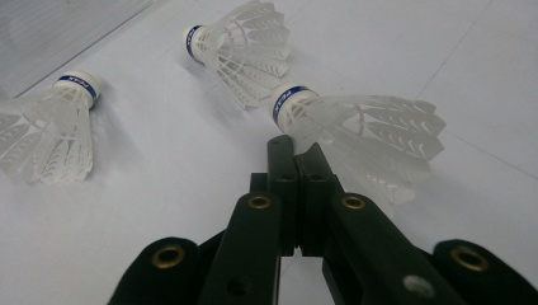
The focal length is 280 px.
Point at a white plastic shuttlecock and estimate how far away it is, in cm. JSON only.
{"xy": [46, 136], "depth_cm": 18.8}
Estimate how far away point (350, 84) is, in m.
0.19
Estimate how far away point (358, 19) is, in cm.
22.3
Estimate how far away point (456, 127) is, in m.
0.17
